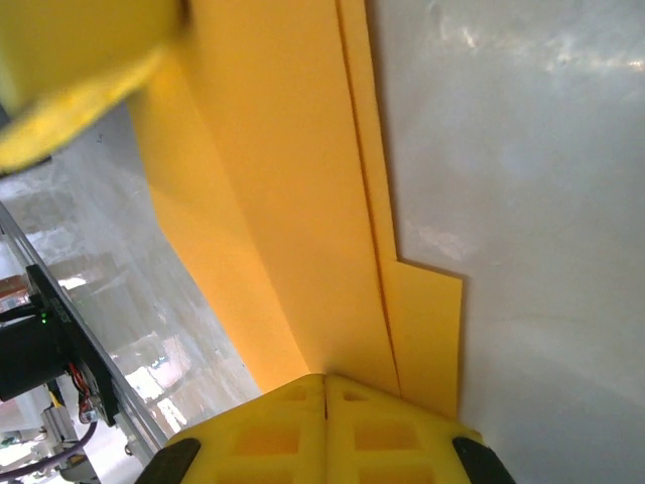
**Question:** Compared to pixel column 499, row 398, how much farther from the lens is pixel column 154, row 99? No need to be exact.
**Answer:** 47 millimetres.

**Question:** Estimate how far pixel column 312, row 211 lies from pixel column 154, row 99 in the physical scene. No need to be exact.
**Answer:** 64 millimetres.

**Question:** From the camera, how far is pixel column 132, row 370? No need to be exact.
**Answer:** 245 millimetres.

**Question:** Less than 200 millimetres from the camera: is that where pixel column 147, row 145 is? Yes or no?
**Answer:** Yes.

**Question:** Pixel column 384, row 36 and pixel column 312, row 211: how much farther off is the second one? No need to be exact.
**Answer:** 22 millimetres.

